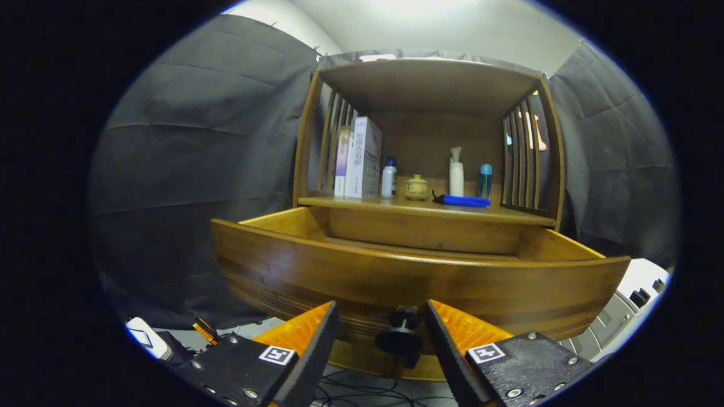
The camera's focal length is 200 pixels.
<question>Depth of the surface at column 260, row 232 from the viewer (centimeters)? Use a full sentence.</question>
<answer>From where the picture was taken, the surface at column 260, row 232 is about 19.5 centimetres away.</answer>
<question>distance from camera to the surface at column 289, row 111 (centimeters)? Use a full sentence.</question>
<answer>Looking through the camera, the surface at column 289, row 111 is about 102.2 centimetres away.</answer>
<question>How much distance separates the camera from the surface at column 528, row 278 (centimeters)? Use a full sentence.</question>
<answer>The distance between the lens and the surface at column 528, row 278 is 11.4 centimetres.</answer>
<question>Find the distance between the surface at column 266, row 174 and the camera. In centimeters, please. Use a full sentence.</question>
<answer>The camera is separated from the surface at column 266, row 174 by 94.5 centimetres.</answer>
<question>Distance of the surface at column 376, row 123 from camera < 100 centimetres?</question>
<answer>Yes.</answer>
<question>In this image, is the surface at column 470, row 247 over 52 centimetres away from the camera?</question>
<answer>No.</answer>
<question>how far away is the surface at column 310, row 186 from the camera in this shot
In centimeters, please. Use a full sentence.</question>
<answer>The surface at column 310, row 186 is at a depth of 47.7 centimetres.</answer>
